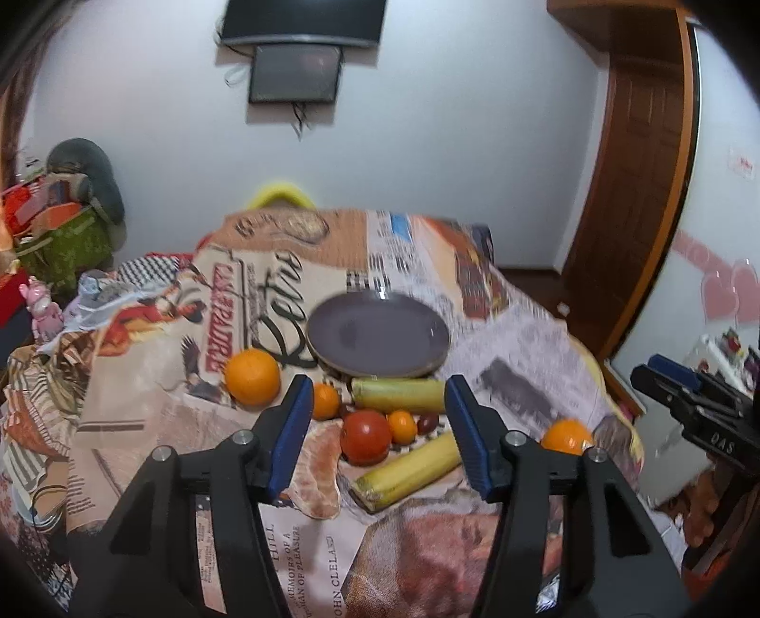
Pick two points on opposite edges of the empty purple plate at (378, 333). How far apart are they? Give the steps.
Actual span ≈ 19.5 cm
Opposite edges: (306, 331), (449, 336)
Apparent span = √((449 - 306)² + (336 - 331)²) = 143 px
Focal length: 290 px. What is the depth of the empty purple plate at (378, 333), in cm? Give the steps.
Distance = focal length · actual span / apparent span = 290 · 19.5 / 143 = 39.5 cm
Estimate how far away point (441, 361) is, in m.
0.375
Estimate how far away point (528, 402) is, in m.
0.333
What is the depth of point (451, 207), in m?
1.601
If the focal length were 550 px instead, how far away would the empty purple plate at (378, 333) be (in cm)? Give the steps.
Distance = focal length · actual span / apparent span = 550 · 19.5 / 143 = 75.0 cm
